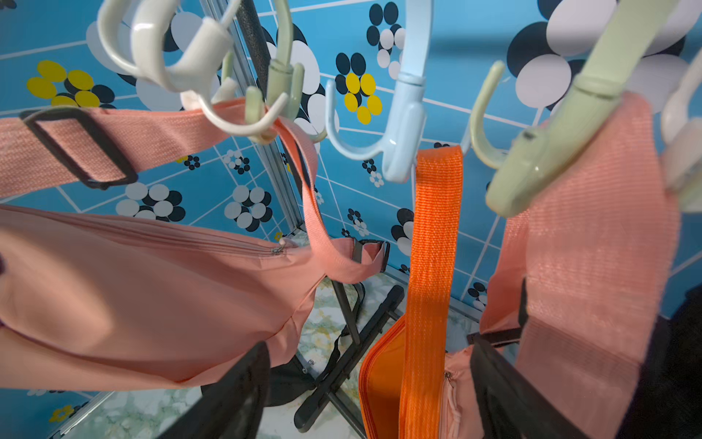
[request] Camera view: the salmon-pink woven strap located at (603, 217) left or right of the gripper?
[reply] right
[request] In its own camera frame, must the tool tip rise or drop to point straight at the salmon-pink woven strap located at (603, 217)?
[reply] up
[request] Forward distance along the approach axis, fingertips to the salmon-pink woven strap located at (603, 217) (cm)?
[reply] 1.5
